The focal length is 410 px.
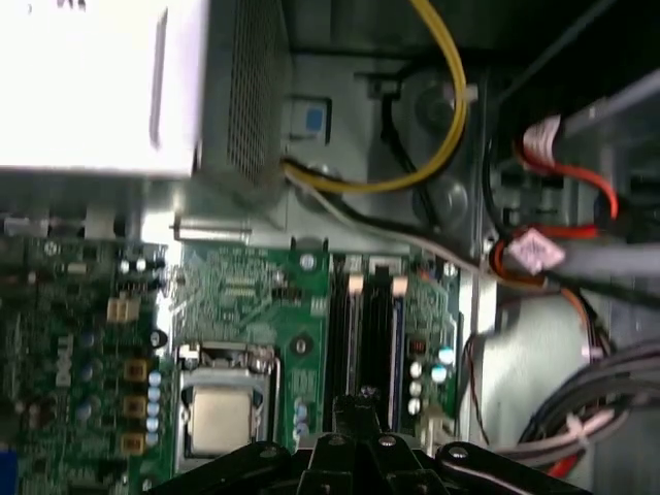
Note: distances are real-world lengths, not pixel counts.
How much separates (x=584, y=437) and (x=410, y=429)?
0.249 feet

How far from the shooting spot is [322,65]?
224 mm

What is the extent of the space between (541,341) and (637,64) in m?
0.153

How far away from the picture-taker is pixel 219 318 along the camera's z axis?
0.210 meters

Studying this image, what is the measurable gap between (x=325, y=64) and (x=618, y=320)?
0.707ft

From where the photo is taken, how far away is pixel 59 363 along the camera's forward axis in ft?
0.685

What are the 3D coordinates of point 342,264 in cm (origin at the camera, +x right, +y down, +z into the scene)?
(0.7, 0.6, 20.7)

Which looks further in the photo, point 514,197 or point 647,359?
point 514,197

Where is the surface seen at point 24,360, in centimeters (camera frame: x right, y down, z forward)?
(-15.7, 5.5, 20.9)

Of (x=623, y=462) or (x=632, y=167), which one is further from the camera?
(x=623, y=462)

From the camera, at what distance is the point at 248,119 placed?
0.359 feet

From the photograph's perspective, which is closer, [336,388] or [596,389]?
[596,389]

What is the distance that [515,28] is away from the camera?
0.184m

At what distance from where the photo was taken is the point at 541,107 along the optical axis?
0.512ft

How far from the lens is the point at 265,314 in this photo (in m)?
0.210

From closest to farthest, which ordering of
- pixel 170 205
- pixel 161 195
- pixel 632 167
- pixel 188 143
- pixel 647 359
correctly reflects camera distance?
pixel 188 143, pixel 161 195, pixel 170 205, pixel 647 359, pixel 632 167

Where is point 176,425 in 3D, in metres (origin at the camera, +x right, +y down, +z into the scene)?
(-0.076, 0.086, 0.203)

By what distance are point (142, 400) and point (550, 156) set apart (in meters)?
0.213

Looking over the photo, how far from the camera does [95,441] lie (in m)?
0.208

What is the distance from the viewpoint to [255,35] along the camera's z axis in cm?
11.4

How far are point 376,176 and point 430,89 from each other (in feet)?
0.187

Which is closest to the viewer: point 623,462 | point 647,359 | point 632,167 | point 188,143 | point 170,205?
point 188,143

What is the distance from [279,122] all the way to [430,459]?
140 millimetres
